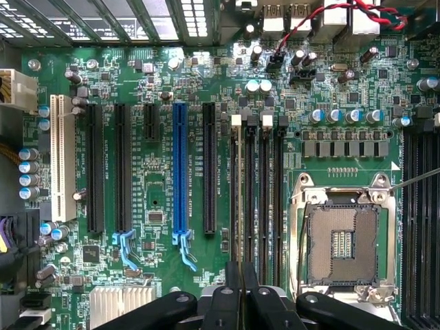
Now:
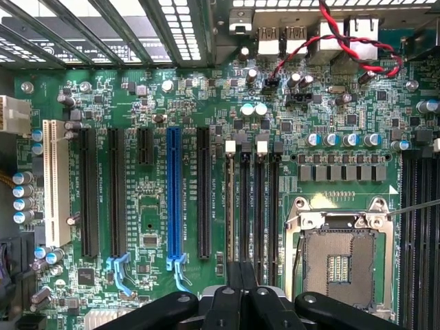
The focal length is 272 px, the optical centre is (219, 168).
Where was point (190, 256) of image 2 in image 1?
[195, 233]
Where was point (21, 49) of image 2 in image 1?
[30, 22]
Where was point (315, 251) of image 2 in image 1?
[319, 226]
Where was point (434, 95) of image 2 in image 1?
[434, 74]
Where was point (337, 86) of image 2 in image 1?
[339, 64]
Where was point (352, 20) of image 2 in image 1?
out of view
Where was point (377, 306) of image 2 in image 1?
[381, 282]
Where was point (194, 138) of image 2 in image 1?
[199, 115]
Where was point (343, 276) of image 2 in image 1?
[347, 251]
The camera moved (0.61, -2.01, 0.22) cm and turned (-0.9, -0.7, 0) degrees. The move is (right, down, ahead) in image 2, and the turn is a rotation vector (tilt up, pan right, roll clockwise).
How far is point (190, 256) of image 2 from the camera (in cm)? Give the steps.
In image 1: (195, 233)
Lens distortion: small
Corrected for the turn = (195, 233) rotated by (0.9, 0.7, 0) degrees = (198, 228)
Disparity in y = 228 - 256 = -28 px
Pixels from centre = 228 - 168 = 60 px
Depth = (focal length × move down - pixels from centre × move ahead) / disparity = (272 × (-2.01) - 60 × 0.22) / (-28) = (-546.72 - 13.2) / (-28) = -559.92 / (-28) = 20.0 cm
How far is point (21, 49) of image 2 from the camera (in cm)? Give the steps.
In image 1: (30, 22)
Lens distortion: small
Corrected for the turn = (30, 22) rotated by (0.9, 0.7, 0) degrees = (33, 18)
Disparity in y = 18 - 49 = -31 px
Pixels from centre = 18 - 168 = -150 px
Depth = (focal length × move down - pixels from centre × move ahead) / disparity = (272 × (-2.01) - (-150) × 0.22) / (-31) = (-546.72 - (-33)) / (-31) = -513.72 / (-31) = 16.6 cm
